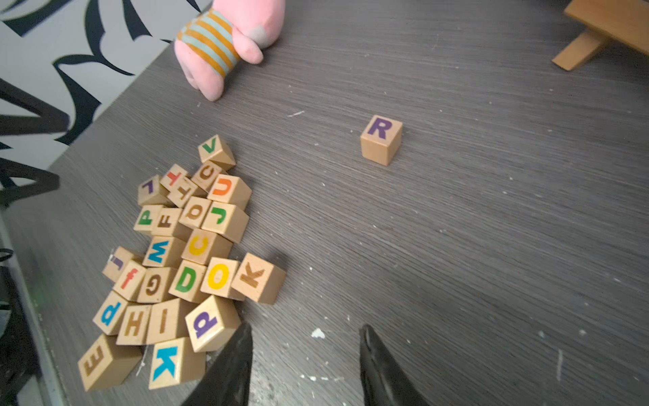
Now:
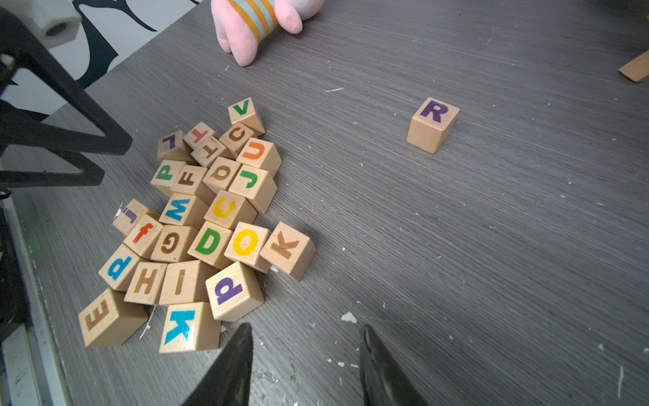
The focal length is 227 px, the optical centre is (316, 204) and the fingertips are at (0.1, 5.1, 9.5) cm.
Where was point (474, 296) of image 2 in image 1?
[427, 299]
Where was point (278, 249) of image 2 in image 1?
[247, 280]
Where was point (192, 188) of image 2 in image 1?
[169, 230]
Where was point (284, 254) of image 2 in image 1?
[252, 284]
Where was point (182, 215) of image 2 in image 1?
[162, 256]
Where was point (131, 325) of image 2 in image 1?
[126, 365]
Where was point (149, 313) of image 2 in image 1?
[142, 351]
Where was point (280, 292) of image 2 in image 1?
[256, 317]
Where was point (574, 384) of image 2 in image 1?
[518, 372]
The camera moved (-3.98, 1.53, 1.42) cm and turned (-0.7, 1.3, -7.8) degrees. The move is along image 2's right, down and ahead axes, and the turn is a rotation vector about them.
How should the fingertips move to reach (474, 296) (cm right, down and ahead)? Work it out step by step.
Match in image 1: (427, 299)
Lens distortion: small
With the camera's turn undone = (427, 299) rotated by (0.7, -1.3, 7.8) degrees = (407, 308)
Parallax in x = 407 - 474 = -67 px
Pixels from centre = 407 - 316 = 91 px
Depth = (focal length * move right - pixels from centre * move ahead) / parallax = (227 * (-3.98) - 91 * 1.42) / (-67) = (-903.46 - 129.22) / (-67) = -1032.68 / (-67) = 15.4 cm
Right of the camera ~ 10.7 cm
Down from the camera ~ 5.8 cm
From the fingertips = (right, down, depth) - fingertips = (10.7, 5.8, 15.4) - (0.1, 5.1, 9.5) = (10.6, 0.7, 5.9) cm
Between the fingers? no
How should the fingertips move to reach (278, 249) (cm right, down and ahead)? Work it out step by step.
Match in image 1: (247, 280)
Lens distortion: small
With the camera's turn undone = (247, 280) rotated by (0.7, -1.3, 7.8) degrees = (232, 267)
Parallax in x = 232 - 278 = -46 px
Pixels from centre = 232 - 316 = -84 px
Depth = (focal length * move right - pixels from centre * move ahead) / parallax = (227 * (-3.98) - (-84) * 1.42) / (-46) = (-903.46 - (-119.28)) / (-46) = -784.18 / (-46) = 17.0 cm
Right of the camera ~ -2.8 cm
Down from the camera ~ 3.2 cm
From the fingertips = (right, down, depth) - fingertips = (-2.8, 3.2, 17.0) - (0.1, 5.1, 9.5) = (-2.9, -1.9, 7.5) cm
Between the fingers? no
